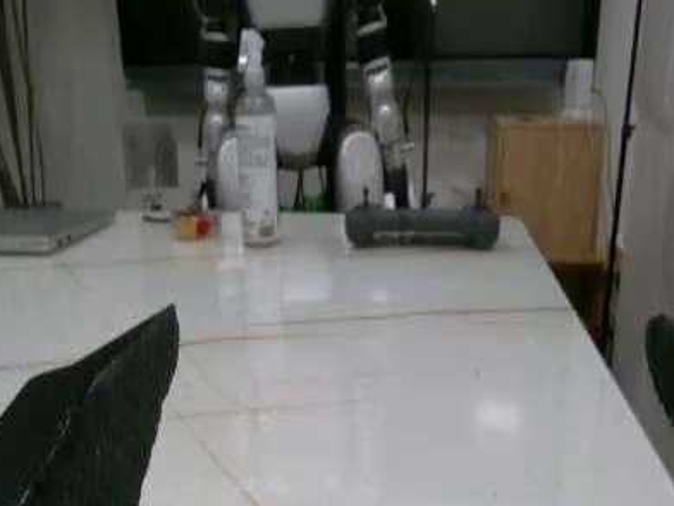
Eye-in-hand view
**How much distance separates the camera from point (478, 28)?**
2.22 m

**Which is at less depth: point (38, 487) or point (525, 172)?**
point (38, 487)

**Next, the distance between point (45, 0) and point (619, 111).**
2.52 m

